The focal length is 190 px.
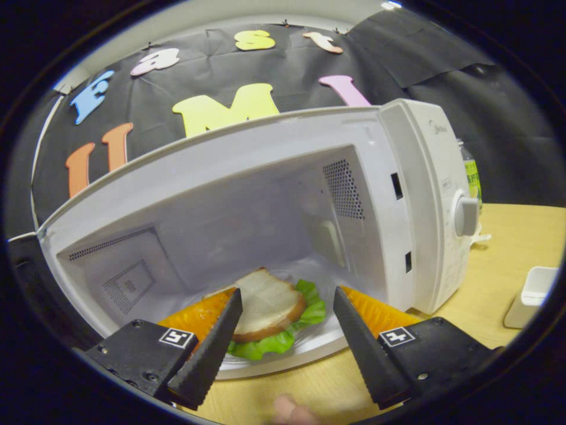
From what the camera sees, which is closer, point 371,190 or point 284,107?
point 371,190

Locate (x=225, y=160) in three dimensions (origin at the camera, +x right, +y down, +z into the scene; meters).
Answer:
(-0.039, -0.040, 0.119)

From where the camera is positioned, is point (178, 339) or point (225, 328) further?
point (225, 328)

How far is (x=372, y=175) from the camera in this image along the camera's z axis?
0.143 meters

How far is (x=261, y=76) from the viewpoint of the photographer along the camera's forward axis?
51.7 cm

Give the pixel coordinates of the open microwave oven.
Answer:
(420, 195)

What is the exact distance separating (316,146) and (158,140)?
1.661 ft

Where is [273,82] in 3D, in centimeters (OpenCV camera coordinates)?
(-3.4, -52.3, 51.9)

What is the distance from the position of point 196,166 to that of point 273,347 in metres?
0.188

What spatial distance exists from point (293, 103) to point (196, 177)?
56.4 centimetres

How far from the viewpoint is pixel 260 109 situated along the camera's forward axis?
1.645 ft

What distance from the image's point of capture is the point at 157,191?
0.110 metres

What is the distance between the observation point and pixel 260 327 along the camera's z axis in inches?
5.88

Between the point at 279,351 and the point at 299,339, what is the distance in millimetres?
34

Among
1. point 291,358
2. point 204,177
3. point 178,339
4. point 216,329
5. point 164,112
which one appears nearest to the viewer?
point 178,339

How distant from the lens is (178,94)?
444 mm

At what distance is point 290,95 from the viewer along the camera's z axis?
1.722 feet

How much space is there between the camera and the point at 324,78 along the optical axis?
0.546m
